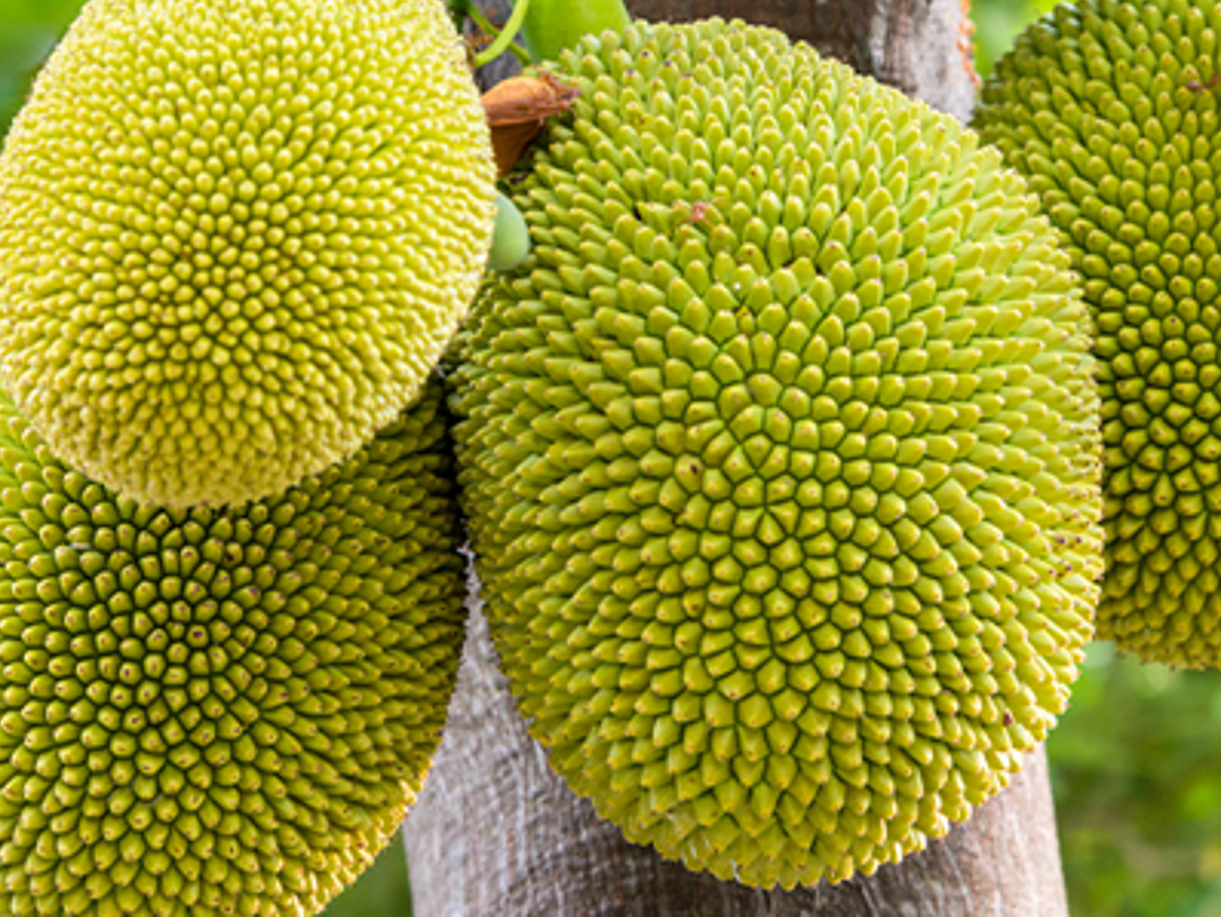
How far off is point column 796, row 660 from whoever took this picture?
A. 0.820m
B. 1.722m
A.
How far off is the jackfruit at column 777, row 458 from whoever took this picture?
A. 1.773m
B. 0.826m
B.
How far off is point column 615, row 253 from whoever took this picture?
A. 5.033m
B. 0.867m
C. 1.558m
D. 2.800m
B.
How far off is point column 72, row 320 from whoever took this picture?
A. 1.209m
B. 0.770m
B.
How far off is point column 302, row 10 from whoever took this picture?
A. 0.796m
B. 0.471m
A.
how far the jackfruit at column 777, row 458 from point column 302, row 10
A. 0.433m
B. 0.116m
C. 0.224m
C.
